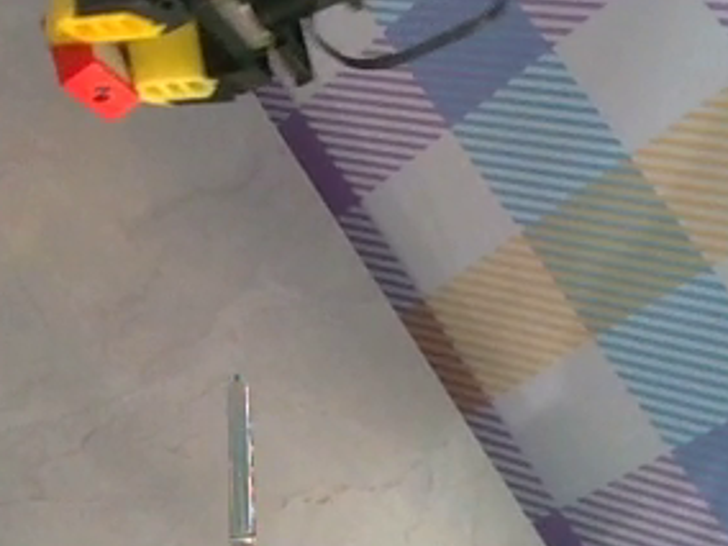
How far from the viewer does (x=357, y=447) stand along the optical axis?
21.66 inches

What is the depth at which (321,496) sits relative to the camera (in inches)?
19.75

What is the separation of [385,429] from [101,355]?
202 mm

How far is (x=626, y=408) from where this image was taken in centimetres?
69.7

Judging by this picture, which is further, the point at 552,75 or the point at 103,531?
the point at 552,75

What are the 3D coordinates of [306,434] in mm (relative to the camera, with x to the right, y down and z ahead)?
(-31, 84, 522)

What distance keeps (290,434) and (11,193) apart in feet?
0.60

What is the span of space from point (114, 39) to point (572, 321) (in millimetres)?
377

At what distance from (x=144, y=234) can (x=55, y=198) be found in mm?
55

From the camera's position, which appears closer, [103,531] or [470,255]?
[103,531]

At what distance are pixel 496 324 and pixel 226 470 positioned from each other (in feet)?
1.04

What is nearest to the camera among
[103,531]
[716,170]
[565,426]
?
[103,531]

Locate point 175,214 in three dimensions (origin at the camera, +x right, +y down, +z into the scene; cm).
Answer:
(-10.4, -3.2, 54.6)

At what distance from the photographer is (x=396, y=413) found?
601 mm

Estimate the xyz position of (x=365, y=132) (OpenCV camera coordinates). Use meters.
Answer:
(-0.001, -0.105, 0.758)

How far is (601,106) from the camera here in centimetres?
68.3

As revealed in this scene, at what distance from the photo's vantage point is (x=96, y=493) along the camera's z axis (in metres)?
0.39

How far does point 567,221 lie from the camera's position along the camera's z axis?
2.301 feet

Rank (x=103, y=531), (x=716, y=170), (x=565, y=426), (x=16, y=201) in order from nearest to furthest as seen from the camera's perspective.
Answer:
(x=103, y=531) → (x=16, y=201) → (x=716, y=170) → (x=565, y=426)

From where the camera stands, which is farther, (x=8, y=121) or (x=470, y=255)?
(x=470, y=255)

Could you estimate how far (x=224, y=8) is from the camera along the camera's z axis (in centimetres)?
42.0

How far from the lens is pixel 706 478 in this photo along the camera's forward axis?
680mm

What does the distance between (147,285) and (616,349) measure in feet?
1.13
